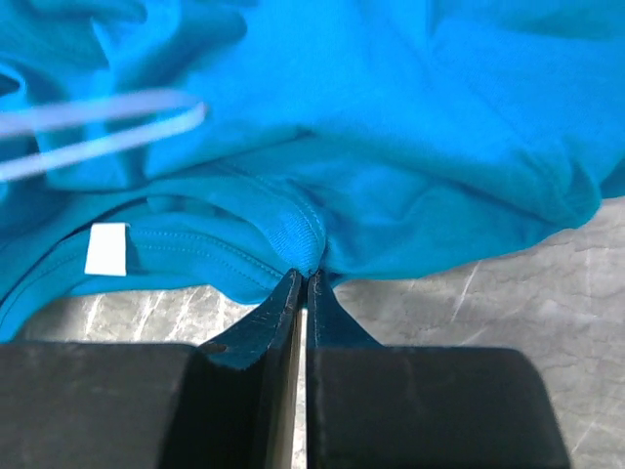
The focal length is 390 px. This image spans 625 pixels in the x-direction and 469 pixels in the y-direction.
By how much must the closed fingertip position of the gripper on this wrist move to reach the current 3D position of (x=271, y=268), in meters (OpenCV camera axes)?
(-0.016, -0.003, 0.020)

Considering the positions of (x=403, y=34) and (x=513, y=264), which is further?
(x=513, y=264)

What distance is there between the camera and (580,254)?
15.9cm

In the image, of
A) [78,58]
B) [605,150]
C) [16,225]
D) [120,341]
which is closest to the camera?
[605,150]

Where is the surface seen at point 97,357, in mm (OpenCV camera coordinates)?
(-20, 11, 34)

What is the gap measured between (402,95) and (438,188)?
1.79 inches

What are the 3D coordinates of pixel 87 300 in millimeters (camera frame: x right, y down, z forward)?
(-127, 37, 208)

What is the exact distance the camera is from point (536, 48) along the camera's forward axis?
12.2 cm

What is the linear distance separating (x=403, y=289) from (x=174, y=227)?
110 millimetres

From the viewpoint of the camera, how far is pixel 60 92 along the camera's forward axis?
16.0 cm

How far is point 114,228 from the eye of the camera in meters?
0.18

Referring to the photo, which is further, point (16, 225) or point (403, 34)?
point (16, 225)

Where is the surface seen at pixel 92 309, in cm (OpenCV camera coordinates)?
(-12.4, 4.2, 20.8)

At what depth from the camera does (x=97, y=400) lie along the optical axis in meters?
0.03

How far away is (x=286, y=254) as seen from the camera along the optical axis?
15.5 cm

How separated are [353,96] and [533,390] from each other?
10.0cm

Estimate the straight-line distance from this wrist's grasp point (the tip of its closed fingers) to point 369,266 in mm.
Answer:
26

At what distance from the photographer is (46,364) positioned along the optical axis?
33mm

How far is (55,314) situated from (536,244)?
0.817 feet

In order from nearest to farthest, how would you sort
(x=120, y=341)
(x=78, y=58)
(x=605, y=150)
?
(x=605, y=150), (x=78, y=58), (x=120, y=341)

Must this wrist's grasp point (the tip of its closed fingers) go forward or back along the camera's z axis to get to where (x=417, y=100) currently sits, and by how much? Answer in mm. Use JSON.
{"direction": "back", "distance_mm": 36}

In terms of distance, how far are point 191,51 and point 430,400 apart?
0.480 ft

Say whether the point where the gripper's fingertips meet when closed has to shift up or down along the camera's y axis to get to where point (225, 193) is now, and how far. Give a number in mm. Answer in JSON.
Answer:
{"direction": "up", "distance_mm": 36}

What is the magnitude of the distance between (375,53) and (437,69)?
21 millimetres

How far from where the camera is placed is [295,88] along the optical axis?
125mm

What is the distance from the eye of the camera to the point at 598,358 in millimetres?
162

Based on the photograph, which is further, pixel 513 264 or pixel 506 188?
pixel 513 264
